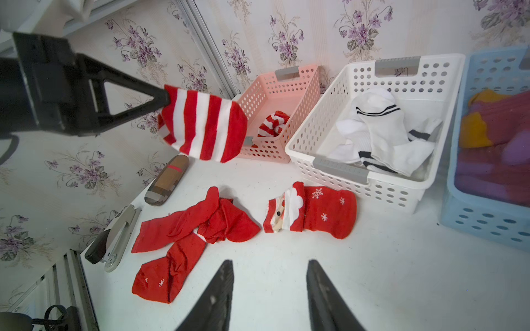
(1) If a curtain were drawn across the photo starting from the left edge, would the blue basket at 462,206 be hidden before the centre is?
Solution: no
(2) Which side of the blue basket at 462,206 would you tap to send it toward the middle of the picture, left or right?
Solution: right
